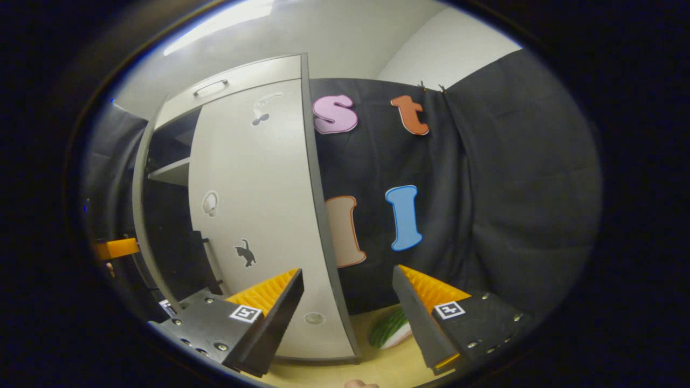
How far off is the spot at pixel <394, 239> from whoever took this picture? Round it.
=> 64 centimetres
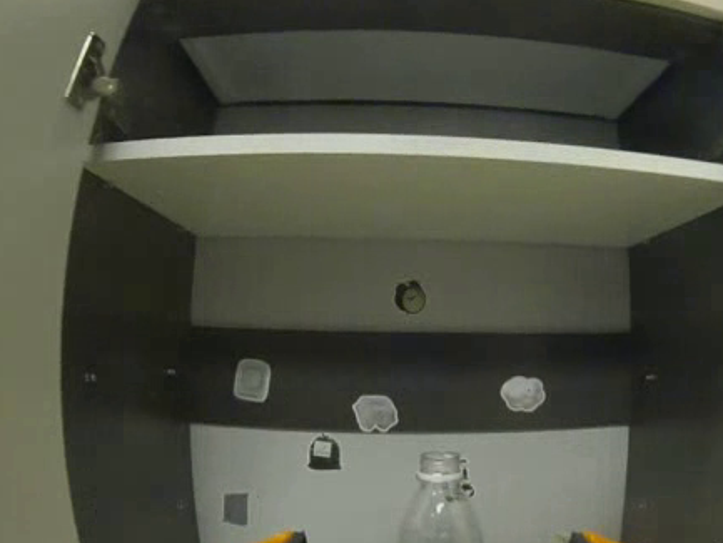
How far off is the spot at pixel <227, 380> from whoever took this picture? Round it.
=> 54 centimetres
